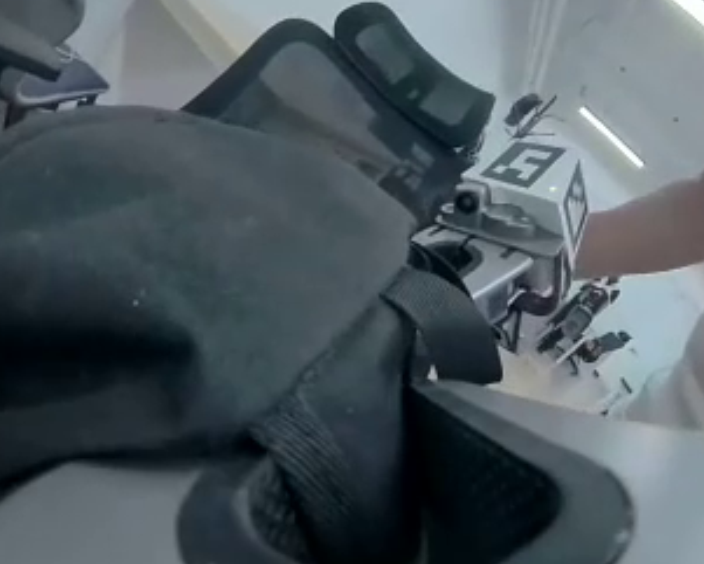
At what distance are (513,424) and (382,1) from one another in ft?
8.38

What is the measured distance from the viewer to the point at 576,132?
484.2cm

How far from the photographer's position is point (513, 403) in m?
0.09

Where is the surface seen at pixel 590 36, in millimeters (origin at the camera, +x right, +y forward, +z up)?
(3214, 3350, 3164)

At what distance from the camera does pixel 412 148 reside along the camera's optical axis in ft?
1.91

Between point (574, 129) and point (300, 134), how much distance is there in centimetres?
612.7

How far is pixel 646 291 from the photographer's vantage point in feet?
15.98

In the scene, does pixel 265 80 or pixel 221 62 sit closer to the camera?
pixel 265 80

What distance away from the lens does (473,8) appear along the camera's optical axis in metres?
2.52

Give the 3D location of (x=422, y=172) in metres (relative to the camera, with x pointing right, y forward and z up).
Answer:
(0.120, 0.577, 0.187)

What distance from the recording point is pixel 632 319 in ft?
16.68

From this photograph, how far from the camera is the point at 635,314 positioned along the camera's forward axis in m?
5.05

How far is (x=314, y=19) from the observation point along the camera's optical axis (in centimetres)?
167.8

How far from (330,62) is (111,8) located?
1149 mm

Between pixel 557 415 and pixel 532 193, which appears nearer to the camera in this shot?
pixel 557 415

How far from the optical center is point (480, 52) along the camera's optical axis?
341.7 centimetres

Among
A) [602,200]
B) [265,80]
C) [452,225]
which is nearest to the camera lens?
[452,225]

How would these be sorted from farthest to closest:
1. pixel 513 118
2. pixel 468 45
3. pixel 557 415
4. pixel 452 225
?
1. pixel 468 45
2. pixel 513 118
3. pixel 452 225
4. pixel 557 415

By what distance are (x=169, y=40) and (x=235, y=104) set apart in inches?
47.52

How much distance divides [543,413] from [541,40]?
4.49m

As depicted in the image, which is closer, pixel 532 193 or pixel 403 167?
pixel 532 193

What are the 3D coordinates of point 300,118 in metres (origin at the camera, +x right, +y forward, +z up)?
(-0.093, 0.561, 0.278)

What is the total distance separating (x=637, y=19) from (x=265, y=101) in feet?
14.86
